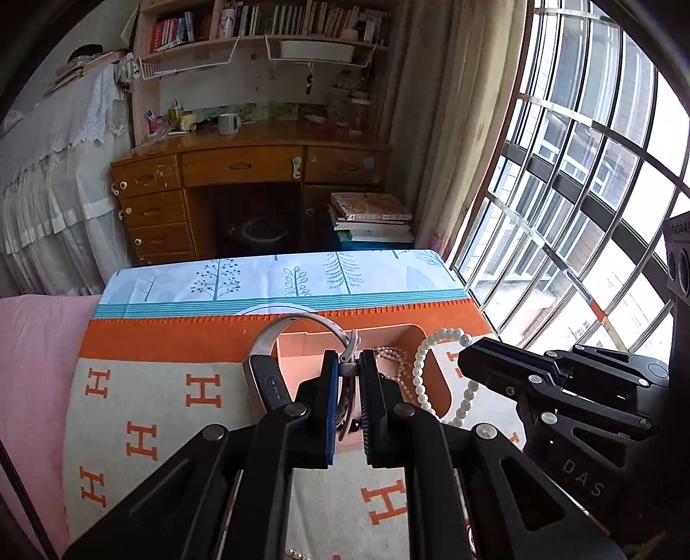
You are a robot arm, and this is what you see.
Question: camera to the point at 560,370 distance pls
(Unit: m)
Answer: Approximately 0.098 metres

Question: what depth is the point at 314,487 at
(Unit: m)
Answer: Approximately 0.210 metres

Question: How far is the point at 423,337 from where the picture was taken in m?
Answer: Approximately 0.311 metres

